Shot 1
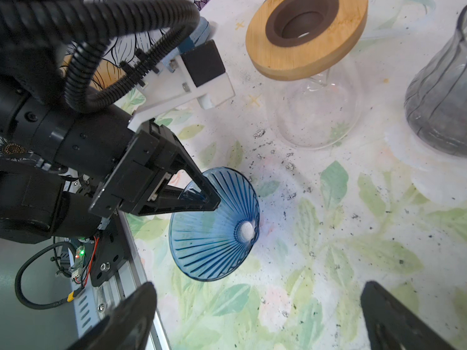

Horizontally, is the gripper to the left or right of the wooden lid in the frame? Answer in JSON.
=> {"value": "left"}
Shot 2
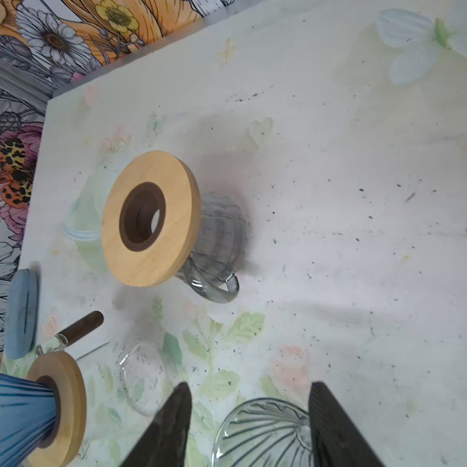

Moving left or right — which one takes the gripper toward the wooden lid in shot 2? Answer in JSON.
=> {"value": "left"}
